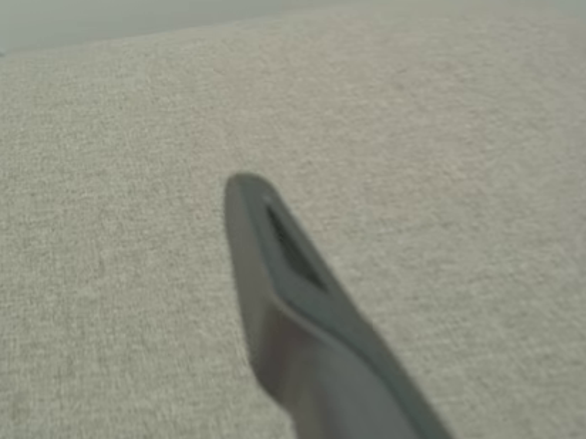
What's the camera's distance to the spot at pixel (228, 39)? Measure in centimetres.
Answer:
40.2 cm
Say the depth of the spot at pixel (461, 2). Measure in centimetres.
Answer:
44.3 cm
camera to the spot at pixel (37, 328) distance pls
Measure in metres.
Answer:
0.215 m
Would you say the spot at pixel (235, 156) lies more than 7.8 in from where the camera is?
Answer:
yes
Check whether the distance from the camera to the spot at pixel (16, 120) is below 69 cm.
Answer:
yes
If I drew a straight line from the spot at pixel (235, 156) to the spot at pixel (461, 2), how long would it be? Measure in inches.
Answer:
8.6 in
